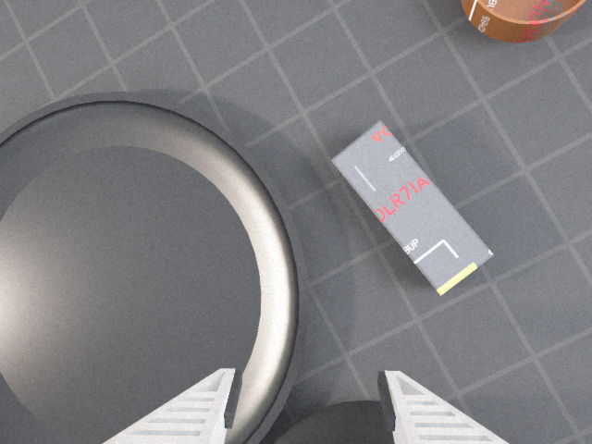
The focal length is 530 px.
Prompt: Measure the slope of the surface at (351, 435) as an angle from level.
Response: 90°

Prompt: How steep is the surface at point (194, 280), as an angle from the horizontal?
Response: 0°

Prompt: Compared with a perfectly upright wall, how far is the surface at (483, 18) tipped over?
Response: 2°

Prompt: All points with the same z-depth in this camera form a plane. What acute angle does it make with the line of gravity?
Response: 79°

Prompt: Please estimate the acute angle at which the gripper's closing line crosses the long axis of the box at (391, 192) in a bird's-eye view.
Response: 51°

